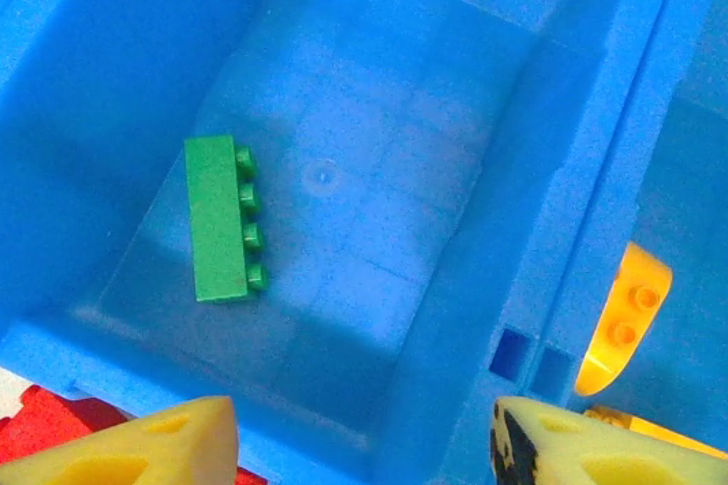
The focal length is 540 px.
If the photo were rotated 180 degrees, would the yellow lego located at [642, 282] be to the left or right of the green lego located at [220, 167]?
left
If the green lego located at [220, 167] were pulled directly toward the yellow lego located at [642, 282], would it move to the right or left in the image?
right
